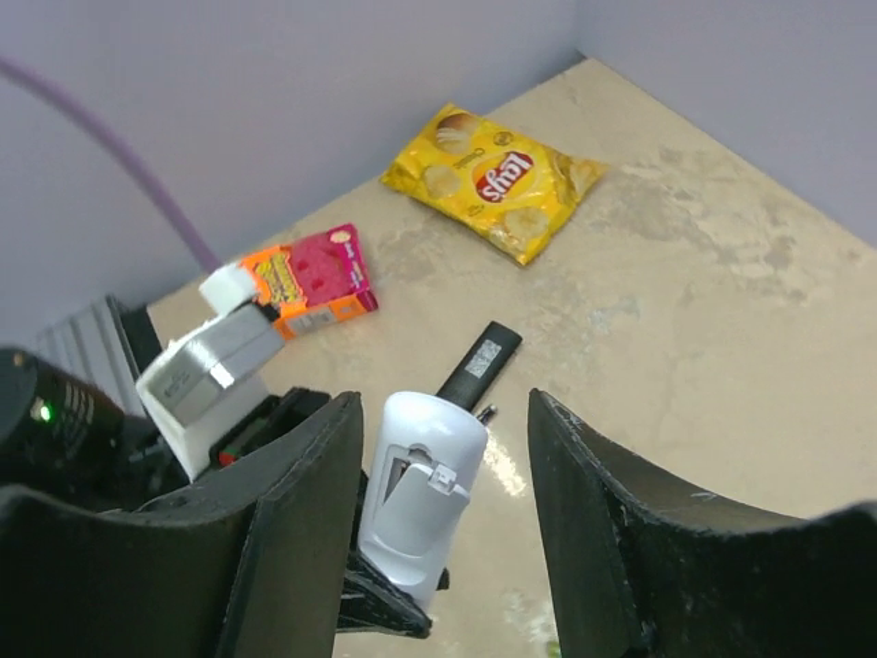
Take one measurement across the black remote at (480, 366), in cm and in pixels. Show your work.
Physical span ≈ 3.6 cm
Opposite edges: (466, 356), (495, 377)
Span in pixels = √((495 - 466)² + (377 - 356)²) = 36 px
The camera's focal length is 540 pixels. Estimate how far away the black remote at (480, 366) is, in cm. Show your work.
Distance from the camera = focal length · physical span / span in pixels = 540 · 3.6 / 36 = 54.0 cm
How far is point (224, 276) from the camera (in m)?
0.24
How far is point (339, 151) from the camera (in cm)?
70.0
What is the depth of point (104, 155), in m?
0.55
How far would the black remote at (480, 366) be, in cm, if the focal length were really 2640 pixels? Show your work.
Distance from the camera = focal length · physical span / span in pixels = 2640 · 3.6 / 36 = 264.0 cm
